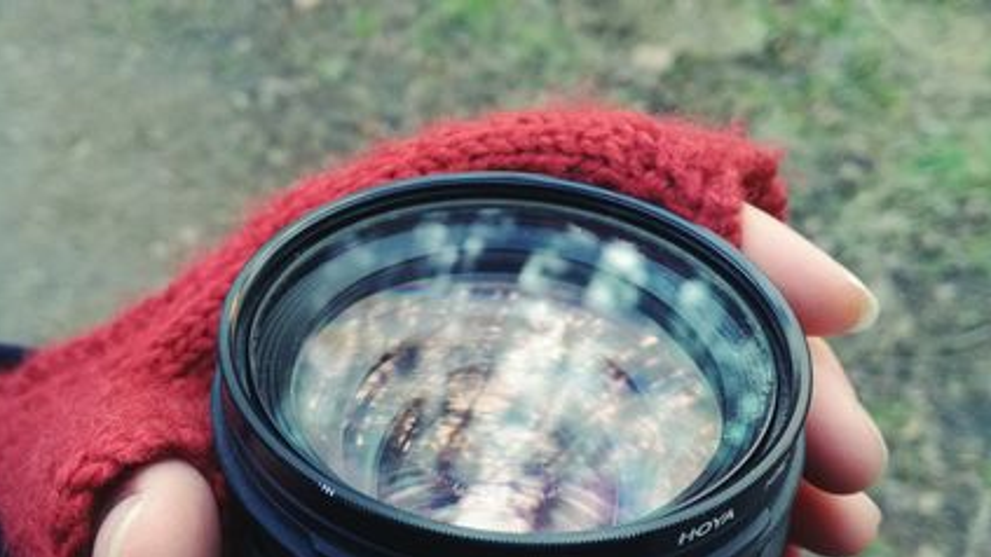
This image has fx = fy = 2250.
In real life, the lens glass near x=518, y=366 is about 68 millimeters long.
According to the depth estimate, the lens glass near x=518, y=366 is 309 millimeters from the camera.
